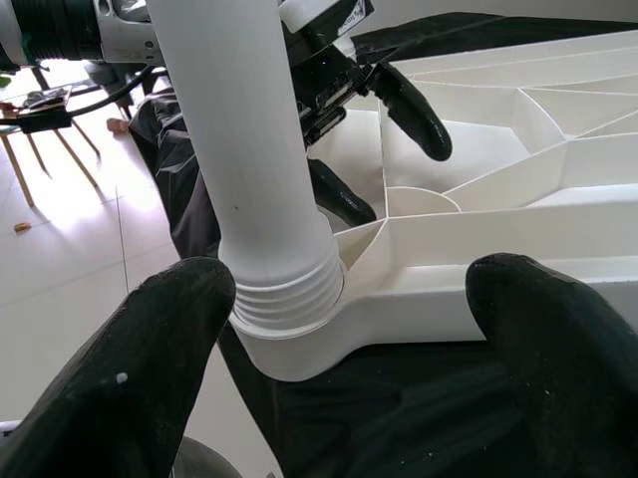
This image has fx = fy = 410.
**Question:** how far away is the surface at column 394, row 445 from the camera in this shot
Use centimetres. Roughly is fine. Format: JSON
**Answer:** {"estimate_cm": 17}

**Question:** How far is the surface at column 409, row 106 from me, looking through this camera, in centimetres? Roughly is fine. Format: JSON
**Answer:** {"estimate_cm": 25}

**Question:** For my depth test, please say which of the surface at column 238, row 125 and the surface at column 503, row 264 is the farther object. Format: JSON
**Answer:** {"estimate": "surface at column 238, row 125"}

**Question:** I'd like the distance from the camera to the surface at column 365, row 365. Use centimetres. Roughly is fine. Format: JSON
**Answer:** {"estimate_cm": 20}

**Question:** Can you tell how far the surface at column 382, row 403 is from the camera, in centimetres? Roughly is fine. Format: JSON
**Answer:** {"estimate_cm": 19}

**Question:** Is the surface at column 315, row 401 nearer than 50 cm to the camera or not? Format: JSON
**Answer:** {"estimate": true}

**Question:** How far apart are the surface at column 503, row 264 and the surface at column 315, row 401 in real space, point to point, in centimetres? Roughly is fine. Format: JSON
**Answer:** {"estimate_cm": 13}

